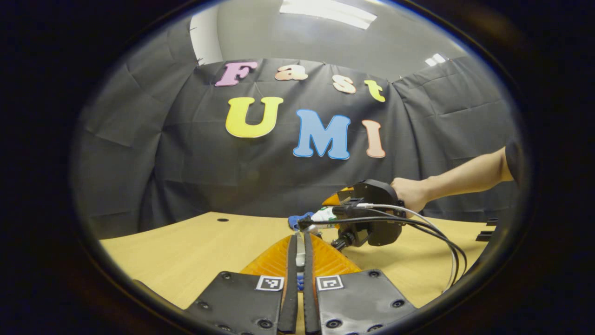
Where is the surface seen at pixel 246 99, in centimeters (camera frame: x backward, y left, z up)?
(-81.9, 35.6, 52.8)

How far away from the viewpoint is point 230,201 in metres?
0.770

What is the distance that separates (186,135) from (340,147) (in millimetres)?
1002

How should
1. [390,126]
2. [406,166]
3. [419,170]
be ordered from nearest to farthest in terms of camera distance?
[419,170] → [406,166] → [390,126]

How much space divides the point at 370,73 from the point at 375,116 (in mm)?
674

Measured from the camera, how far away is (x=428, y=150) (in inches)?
28.09

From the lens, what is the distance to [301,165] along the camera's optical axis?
83.7 centimetres

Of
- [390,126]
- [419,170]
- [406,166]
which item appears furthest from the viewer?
[390,126]

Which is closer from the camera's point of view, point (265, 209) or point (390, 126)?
point (265, 209)

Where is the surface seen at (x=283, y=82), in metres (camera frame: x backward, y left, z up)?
(-0.872, 0.122, 0.709)

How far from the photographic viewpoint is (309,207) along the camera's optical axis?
826 millimetres

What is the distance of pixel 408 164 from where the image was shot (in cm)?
85.0

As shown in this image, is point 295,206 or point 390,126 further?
point 390,126

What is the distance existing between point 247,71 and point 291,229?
1232 millimetres

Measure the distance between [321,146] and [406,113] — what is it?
82.7 centimetres

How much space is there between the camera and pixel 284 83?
0.871 metres

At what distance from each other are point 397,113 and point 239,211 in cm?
141.0

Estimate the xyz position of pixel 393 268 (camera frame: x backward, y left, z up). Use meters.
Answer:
(-0.216, -0.213, -0.253)

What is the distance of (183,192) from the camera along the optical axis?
0.700m

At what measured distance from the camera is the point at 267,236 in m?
0.489

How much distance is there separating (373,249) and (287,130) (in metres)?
0.784

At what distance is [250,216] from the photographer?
2.538 feet
